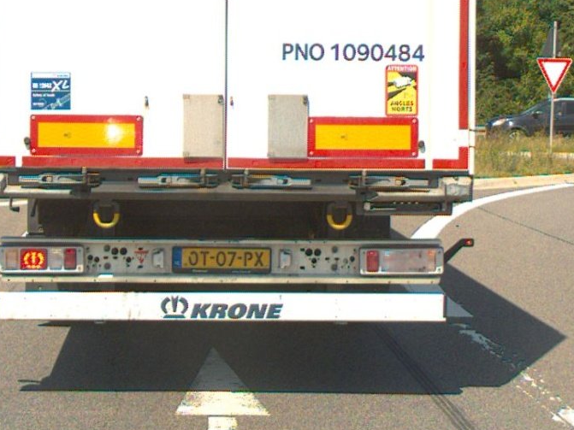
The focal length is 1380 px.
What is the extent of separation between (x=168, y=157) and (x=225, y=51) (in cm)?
63

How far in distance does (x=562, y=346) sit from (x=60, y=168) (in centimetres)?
366

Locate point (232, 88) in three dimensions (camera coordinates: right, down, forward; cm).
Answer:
(-29, -64, 734)

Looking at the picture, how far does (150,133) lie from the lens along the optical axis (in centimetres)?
702

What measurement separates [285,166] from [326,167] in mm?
207

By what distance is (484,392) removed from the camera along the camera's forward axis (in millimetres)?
7301

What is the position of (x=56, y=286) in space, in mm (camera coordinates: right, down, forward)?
(-1554, 458, 9318)

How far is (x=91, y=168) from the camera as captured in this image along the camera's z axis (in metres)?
7.01

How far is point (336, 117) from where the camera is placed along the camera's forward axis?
7327 millimetres

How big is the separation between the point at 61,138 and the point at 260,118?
1.12m

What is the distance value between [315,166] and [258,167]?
0.94 ft

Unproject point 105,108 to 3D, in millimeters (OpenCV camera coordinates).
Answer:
(-954, -533, 7220)

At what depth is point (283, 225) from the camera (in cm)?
1027

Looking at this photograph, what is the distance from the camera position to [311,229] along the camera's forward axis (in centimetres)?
956

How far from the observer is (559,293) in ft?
37.4

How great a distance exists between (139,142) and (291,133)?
2.84ft

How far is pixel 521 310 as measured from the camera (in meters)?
10.5

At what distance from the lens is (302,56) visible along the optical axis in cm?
716
